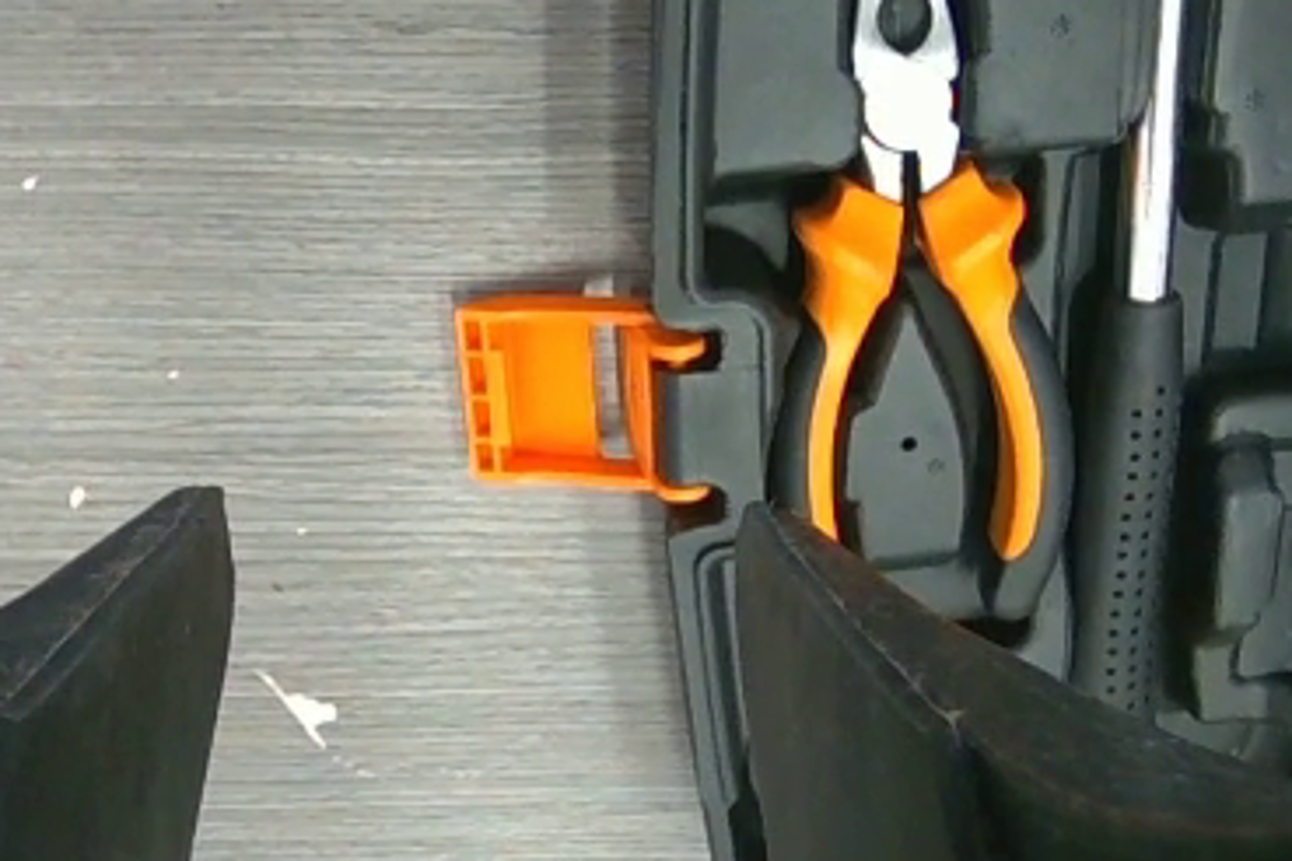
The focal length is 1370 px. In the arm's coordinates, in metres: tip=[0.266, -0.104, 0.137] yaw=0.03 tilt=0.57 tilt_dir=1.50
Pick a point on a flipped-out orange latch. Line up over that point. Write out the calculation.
Flipped-out orange latch: at (547, 362)
Going straight down, the gripper lands at: (434, 262)
Gap right in the image ≈ 0.022 m
Gap up in the image ≈ -0.019 m
Image right, in the arm's axes = (cos(yaw), sin(yaw)) = (cos(0.03), sin(0.03)) = (1.000, 0.030)
Image up, in the arm's axes = (-sin(yaw), cos(yaw)) = (-0.030, 1.000)
Move = gap right × image right + gap up × image up = 0.022 × (1.000, 0.030) + (-0.019) × (-0.030, 1.000) = (0.023, -0.018) m
Goal = tip + move = (0.266, -0.104) + (0.023, -0.018) = (0.289, -0.122) m
Length of the move = √(0.023² + (-0.018)²) = 0.029 m
Already lined up (within 0.02 m)? 0.029 ≥ 0.02, so no
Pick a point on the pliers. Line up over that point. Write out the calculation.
Pliers: at (905, 64)
Going straight down, the gripper lands at: (434, 262)
Gap right in the image ≈ 0.080 m
Gap up in the image ≈ 0.041 m
Image right, in the arm's axes = (cos(yaw), sin(yaw)) = (cos(0.03), sin(0.03)) = (1.000, 0.030)
Image up, in the arm's axes = (-sin(yaw), cos(yaw)) = (-0.030, 1.000)
Move = gap right × image right + gap up × image up = 0.080 × (1.000, 0.030) + 0.041 × (-0.030, 1.000) = (0.079, 0.043) m
Goal = tip + move = (0.266, -0.104) + (0.079, 0.043) = (0.345, -0.061) m
Length of the move = √(0.079² + 0.043²) = 0.090 m
Already lined up (within 0.02 m)? 0.090 ≥ 0.02, so no
